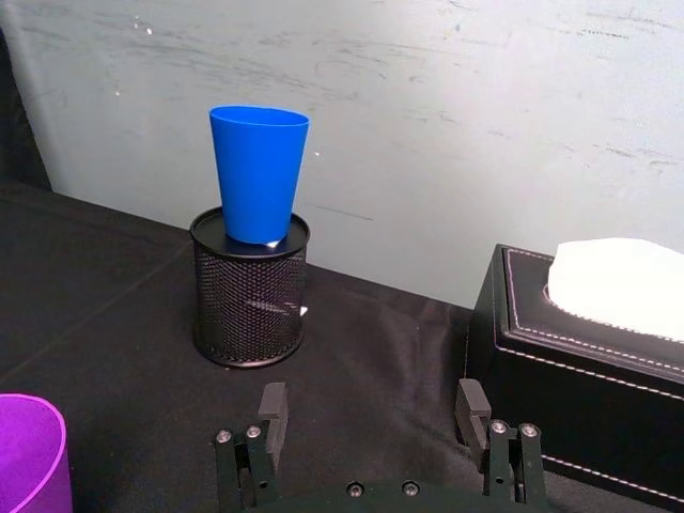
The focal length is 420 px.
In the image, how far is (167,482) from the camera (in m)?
0.231

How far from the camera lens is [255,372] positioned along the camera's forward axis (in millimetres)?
311

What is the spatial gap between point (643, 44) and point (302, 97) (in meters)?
0.446

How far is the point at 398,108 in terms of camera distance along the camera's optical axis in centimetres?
61.3

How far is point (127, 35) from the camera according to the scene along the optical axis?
714 millimetres

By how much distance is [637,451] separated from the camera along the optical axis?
0.242m

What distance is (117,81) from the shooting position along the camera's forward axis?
76.1cm

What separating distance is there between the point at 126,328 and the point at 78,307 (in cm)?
5.4

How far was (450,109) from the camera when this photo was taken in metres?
0.590

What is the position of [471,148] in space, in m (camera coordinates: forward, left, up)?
(0.602, -0.187, 0.157)

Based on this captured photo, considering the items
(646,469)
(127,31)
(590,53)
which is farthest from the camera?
(127,31)

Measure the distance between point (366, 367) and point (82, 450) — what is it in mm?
193

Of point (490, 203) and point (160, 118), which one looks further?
point (160, 118)

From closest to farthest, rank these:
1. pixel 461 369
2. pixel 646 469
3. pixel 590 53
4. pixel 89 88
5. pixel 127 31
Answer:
1. pixel 646 469
2. pixel 461 369
3. pixel 590 53
4. pixel 127 31
5. pixel 89 88

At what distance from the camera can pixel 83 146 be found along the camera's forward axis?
856mm

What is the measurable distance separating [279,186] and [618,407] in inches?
9.25

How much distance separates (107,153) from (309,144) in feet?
1.471

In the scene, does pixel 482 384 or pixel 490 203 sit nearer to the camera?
pixel 482 384

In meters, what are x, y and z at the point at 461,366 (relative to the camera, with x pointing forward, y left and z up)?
(0.345, -0.098, -0.089)

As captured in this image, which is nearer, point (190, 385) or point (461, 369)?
point (190, 385)

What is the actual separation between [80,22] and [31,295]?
619 mm

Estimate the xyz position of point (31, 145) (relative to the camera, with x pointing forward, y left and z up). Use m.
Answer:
(0.815, 0.605, 0.218)

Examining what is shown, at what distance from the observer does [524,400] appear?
249mm
